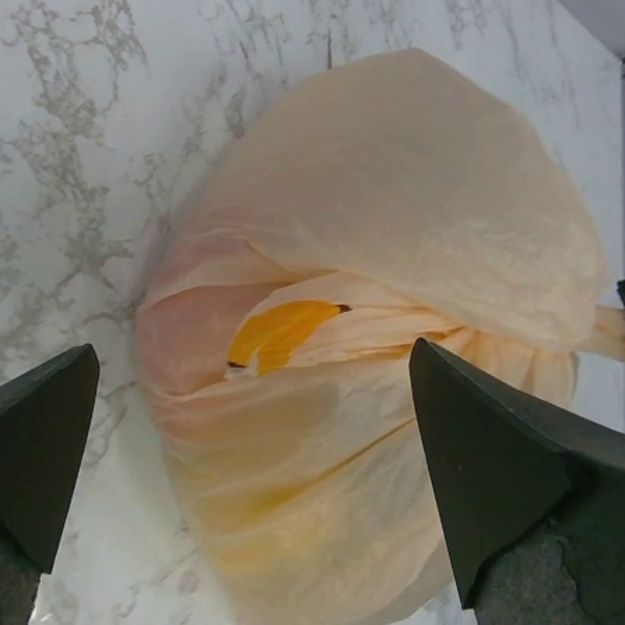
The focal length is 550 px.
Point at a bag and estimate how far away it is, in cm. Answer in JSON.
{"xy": [390, 209], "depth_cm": 21.2}
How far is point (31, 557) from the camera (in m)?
0.107
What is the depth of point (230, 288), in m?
0.221
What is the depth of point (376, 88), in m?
0.252
